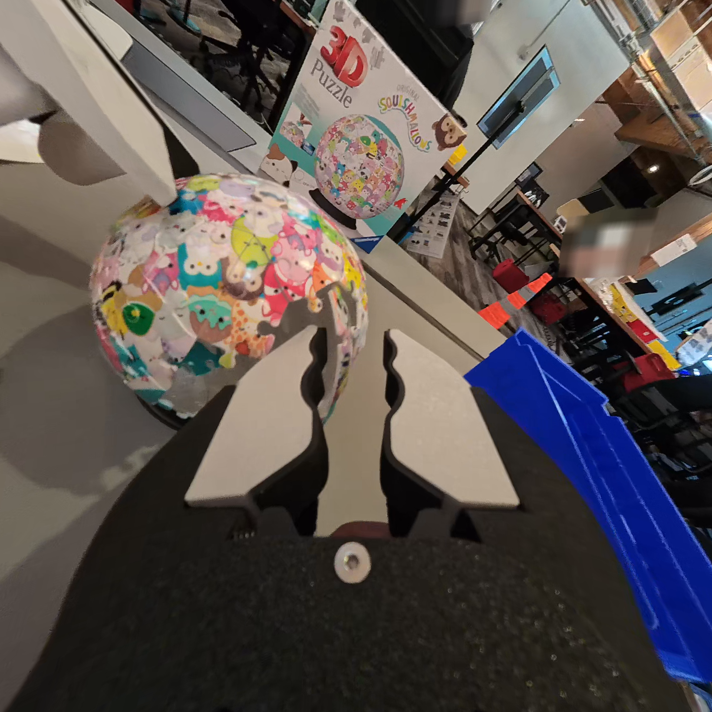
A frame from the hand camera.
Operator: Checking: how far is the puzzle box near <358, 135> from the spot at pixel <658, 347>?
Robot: 365.1cm
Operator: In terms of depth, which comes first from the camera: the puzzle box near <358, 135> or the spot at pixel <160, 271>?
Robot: the spot at pixel <160, 271>
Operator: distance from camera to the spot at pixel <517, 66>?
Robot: 475.3cm
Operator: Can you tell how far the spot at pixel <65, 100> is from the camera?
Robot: 7.6cm
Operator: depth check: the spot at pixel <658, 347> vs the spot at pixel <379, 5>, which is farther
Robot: the spot at pixel <658, 347>
